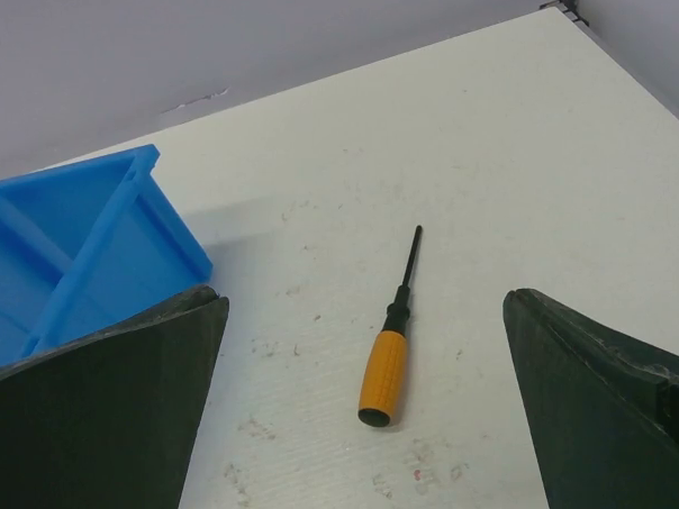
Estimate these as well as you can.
**Question:** What side-to-side motion aligns the claw with the screwdriver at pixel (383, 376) in cm? No need to be exact.
**Answer:** Roughly 1 cm right.

**Question:** How deep is the screwdriver relative to the fingertips, in the gripper's pointing direction in cm? No need to be exact.
**Answer:** 4 cm along the approach axis.

